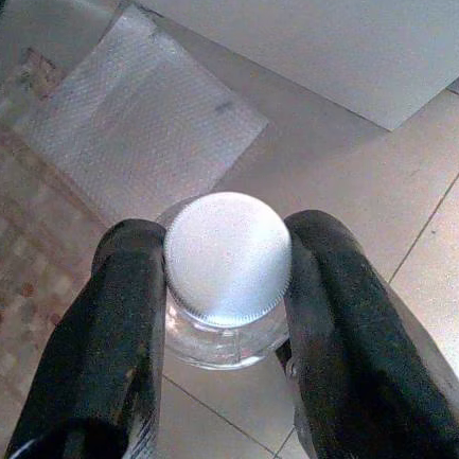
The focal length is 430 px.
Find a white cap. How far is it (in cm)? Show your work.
Location: (227, 242)
Endpoints: (227, 192), (227, 327)
Apparent span = 327 - 192 = 135 px
Actual span ≈ 3.0 cm
Distance from the camera = focal length · actual span / apparent span = 430 · 3.0 / 135 = 9.6 cm
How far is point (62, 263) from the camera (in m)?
0.712
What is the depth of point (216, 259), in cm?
8.8
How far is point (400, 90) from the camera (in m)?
0.474
